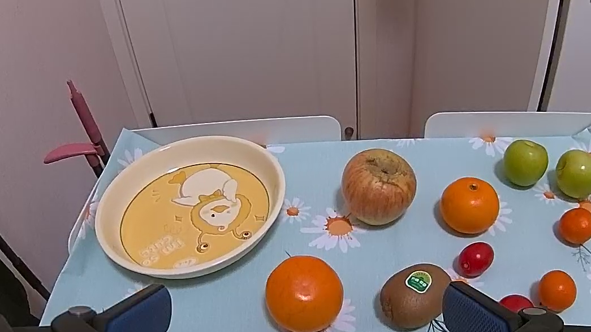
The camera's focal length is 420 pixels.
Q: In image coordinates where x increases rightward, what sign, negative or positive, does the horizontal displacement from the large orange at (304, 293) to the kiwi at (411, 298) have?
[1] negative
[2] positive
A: 2
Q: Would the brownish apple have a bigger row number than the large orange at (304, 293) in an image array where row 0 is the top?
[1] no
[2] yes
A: 1
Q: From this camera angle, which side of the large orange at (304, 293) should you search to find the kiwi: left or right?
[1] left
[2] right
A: 2
